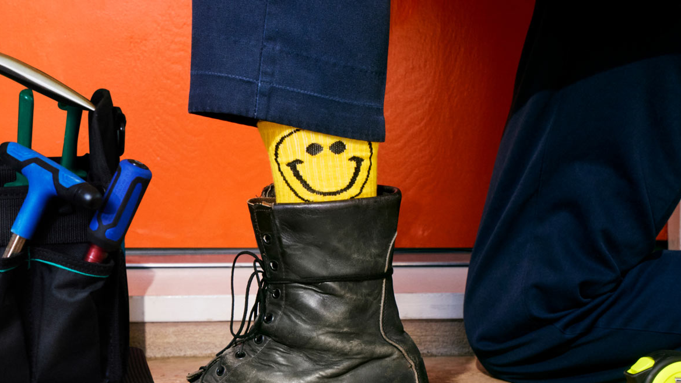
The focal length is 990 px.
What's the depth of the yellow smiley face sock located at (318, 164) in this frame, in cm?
The depth is 81.8cm.
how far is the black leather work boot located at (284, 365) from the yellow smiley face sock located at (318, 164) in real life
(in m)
Approximately 0.173m.
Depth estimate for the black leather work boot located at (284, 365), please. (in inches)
Approximately 33.3in.
